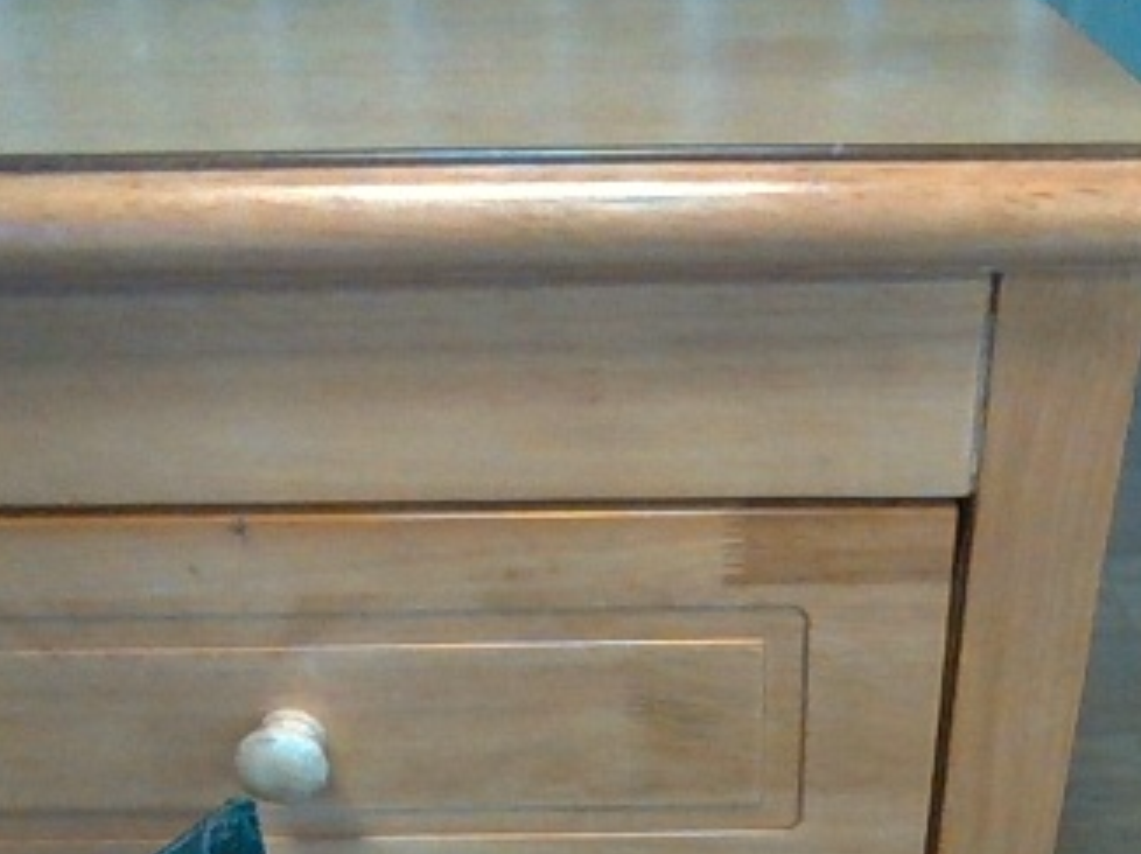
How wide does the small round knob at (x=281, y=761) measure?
2.5 cm
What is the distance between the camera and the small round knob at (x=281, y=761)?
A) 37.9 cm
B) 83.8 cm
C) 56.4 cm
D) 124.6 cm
A
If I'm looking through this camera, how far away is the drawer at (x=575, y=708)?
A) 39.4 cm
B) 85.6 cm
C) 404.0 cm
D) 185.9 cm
A
